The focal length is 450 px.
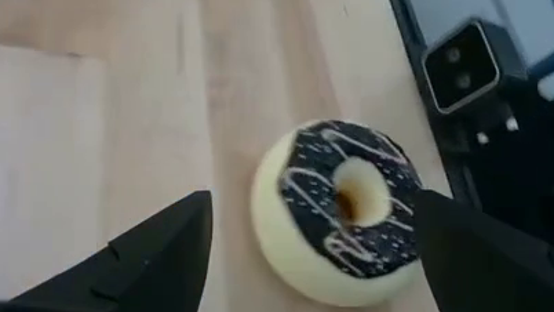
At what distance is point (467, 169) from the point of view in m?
0.263

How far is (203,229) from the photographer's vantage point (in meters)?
0.095

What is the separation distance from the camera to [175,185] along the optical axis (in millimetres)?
183

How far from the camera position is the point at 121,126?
183 millimetres

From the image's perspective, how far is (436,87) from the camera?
0.866 ft

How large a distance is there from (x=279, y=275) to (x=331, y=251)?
1.20 inches

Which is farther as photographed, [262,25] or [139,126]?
[262,25]

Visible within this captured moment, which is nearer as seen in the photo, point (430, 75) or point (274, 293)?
point (274, 293)

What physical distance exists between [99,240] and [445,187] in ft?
0.599

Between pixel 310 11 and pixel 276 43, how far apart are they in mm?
40

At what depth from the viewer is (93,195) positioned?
0.167 m

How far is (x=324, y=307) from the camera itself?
191 mm

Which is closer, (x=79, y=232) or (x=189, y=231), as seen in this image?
(x=189, y=231)

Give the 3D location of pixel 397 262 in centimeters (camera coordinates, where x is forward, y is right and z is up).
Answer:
(18.0, 4.8, -4.2)

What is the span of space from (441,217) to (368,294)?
0.090m

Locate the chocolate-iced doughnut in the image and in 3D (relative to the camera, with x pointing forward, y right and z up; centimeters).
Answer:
(341, 211), at (18.3, 2.6, -2.2)

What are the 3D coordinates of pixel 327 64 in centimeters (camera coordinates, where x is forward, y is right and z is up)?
(25.1, 2.8, 5.2)

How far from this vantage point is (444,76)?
0.852ft
